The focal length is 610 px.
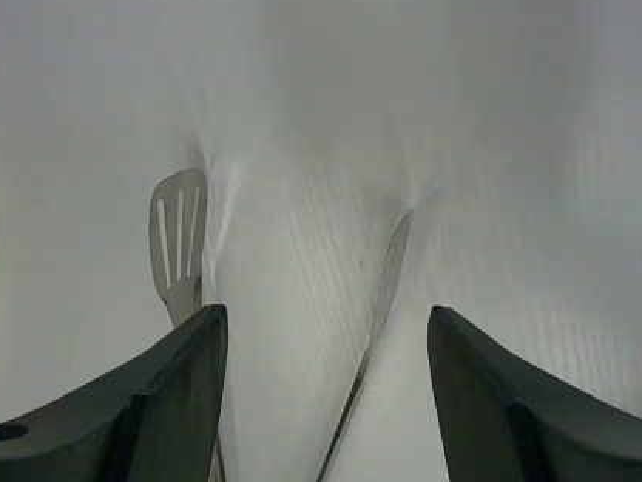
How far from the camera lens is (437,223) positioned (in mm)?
263

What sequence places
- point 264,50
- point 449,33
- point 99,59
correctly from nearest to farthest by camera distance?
1. point 449,33
2. point 264,50
3. point 99,59

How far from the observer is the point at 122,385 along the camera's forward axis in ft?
0.312

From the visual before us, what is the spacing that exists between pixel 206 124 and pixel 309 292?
0.093 meters

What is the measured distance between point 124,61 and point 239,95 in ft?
0.201

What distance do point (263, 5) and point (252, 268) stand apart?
12.0cm

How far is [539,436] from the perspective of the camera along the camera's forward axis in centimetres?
7.6

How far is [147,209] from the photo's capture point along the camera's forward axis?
305 millimetres

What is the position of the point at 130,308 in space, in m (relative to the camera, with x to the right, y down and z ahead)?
(-0.101, 0.036, 0.323)

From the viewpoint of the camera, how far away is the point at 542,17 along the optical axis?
230 mm

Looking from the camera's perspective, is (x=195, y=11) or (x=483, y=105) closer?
(x=483, y=105)

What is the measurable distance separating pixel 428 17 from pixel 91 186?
0.185m

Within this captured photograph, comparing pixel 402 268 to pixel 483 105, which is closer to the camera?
pixel 483 105

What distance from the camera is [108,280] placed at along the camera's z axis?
1.059ft

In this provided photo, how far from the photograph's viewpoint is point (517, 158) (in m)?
0.246

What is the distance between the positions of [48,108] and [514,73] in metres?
0.226

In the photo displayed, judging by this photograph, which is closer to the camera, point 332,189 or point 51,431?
point 51,431

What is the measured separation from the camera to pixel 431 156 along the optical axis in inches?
10.10

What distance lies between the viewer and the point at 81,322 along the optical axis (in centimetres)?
33.6

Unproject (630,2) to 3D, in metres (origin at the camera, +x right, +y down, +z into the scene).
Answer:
(0.115, -0.089, 0.220)

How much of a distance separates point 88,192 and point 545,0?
9.13 inches

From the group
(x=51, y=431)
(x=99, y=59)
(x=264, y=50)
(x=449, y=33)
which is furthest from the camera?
(x=99, y=59)

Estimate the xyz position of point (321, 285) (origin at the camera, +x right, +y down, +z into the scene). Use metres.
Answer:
(0.000, 0.021, 0.287)
